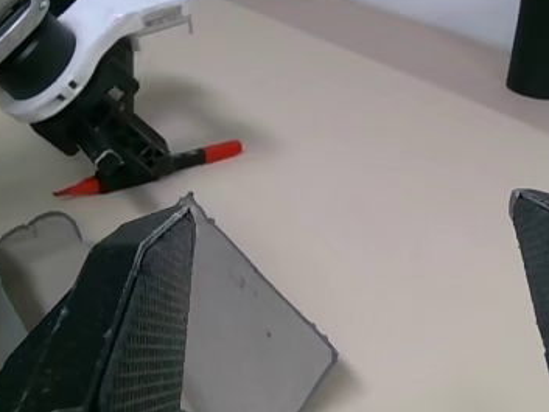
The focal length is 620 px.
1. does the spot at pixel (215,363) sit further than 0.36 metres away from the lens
no
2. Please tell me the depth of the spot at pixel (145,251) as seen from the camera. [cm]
Its depth is about 8.0 centimetres.
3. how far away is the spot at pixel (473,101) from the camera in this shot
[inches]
Roughly 23.0 inches from the viewpoint.
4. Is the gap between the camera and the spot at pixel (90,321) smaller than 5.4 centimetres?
no
